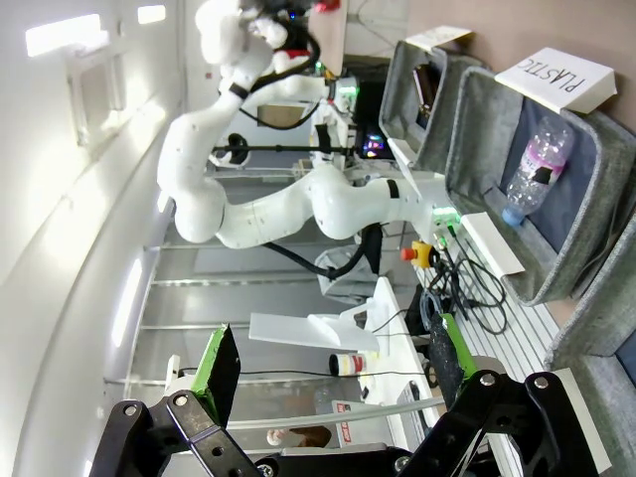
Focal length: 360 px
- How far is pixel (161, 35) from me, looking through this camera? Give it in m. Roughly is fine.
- Estimated at 3.80 m.
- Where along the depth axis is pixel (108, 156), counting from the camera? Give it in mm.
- Its depth is about 2651 mm.
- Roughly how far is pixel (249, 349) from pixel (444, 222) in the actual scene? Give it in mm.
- Just about 2567 mm.
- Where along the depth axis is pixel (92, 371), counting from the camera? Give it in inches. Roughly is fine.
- Somewhere near 91 in.
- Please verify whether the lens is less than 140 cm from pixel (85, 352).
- no
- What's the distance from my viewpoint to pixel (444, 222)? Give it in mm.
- Roughly 886 mm from the viewpoint.
